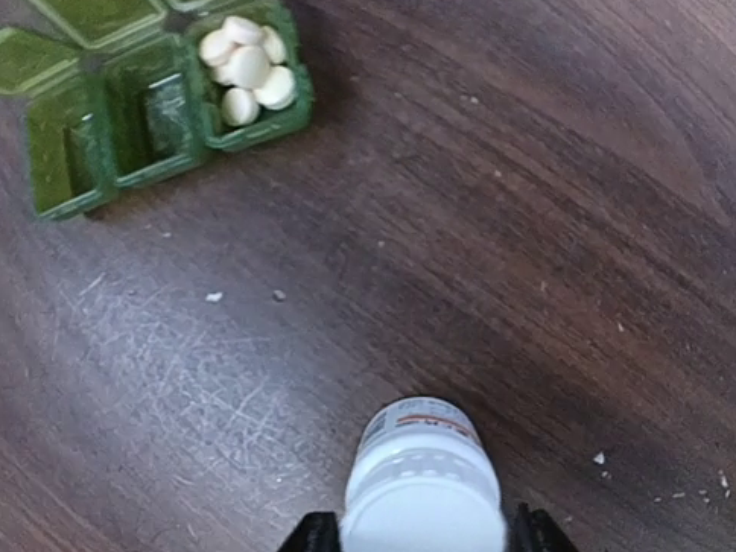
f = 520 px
the surface at (467, 348) depth (from camera) ... 13.9 cm
the surface at (17, 314) observed depth ... 14.9 cm
depth to the surface at (260, 272) ... 14.4 cm
the surface at (733, 73) camera depth ... 13.5 cm
the surface at (241, 230) camera distance ... 14.4 cm
depth of the surface at (327, 186) ... 14.3 cm
